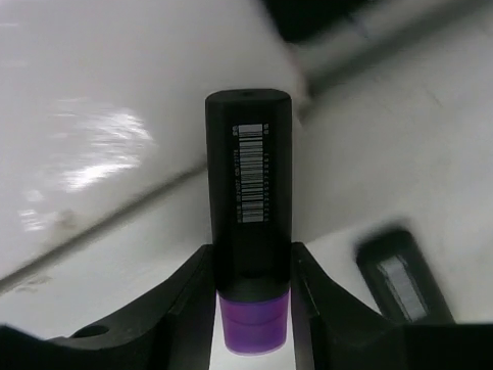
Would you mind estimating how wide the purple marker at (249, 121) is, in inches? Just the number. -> 1.0
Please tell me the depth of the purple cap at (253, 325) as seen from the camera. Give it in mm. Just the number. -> 138
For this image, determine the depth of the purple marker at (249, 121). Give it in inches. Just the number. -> 4.4
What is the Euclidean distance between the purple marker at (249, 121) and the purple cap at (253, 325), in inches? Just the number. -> 2.7
